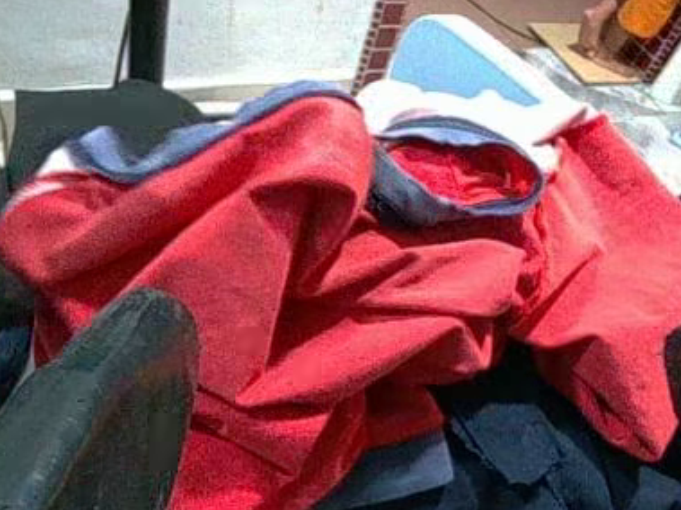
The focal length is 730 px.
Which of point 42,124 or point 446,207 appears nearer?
point 446,207

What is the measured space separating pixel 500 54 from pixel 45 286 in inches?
14.18

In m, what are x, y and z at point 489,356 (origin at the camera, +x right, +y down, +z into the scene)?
(0.058, 0.040, 0.276)

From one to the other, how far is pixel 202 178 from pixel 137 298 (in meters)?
0.15

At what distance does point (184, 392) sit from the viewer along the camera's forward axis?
0.10 m

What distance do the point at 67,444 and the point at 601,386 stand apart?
268 millimetres

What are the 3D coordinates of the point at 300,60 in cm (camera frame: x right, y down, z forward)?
(-7.2, -36.4, 137.5)

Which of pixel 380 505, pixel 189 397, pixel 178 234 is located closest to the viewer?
pixel 189 397

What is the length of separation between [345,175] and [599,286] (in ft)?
0.49

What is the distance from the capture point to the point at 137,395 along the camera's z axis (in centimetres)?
7.8

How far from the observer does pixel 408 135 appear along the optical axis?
0.29 meters

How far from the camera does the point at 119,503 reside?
7.5cm

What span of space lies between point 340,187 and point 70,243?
9.3 cm

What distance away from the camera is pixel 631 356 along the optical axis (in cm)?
29.9

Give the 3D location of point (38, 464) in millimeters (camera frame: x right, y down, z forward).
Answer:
(-26, 18, 63)

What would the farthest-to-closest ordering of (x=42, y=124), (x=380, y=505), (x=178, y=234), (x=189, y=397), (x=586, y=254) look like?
1. (x=42, y=124)
2. (x=586, y=254)
3. (x=380, y=505)
4. (x=178, y=234)
5. (x=189, y=397)

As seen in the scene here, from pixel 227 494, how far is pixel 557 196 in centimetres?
19.0

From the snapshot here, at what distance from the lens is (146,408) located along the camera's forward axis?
0.267ft

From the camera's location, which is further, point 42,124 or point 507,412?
point 42,124

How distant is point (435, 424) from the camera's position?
0.27 m

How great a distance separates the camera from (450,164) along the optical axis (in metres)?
0.29

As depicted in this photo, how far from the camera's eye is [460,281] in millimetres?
251
